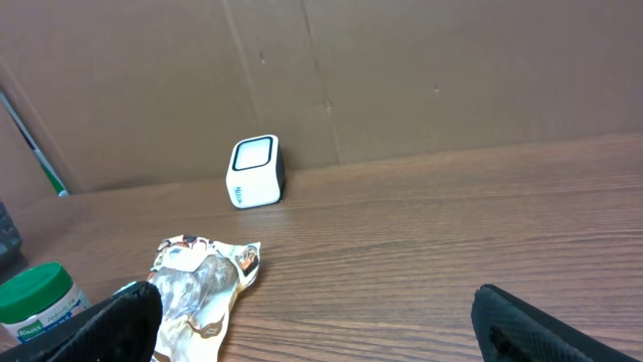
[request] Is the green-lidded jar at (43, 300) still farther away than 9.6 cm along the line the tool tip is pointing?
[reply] yes
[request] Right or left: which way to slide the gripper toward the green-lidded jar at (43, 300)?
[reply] left
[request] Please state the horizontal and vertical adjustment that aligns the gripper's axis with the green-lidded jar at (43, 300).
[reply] left by 28.2 cm / down by 17.7 cm
